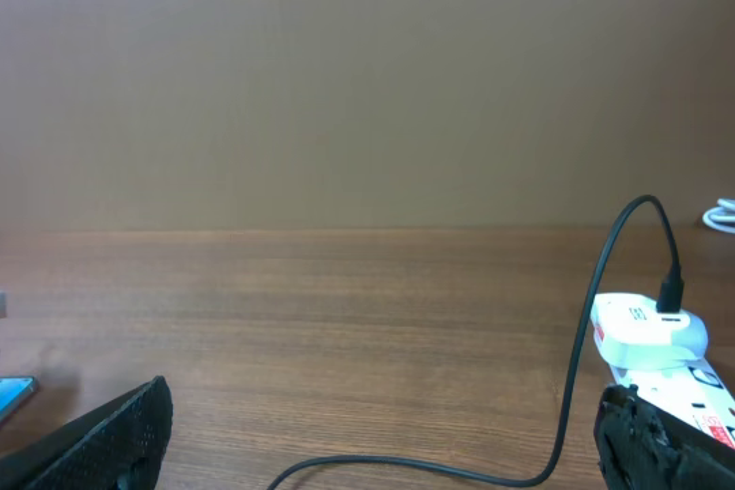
Q1. What's the horizontal offset of the phone from the tool tip in this view? Reply in plain English.
A1. Just about 317 mm left.

Q2. Give me the range from the camera to the phone. Reply in plain English.
A2. The depth is 371 mm.

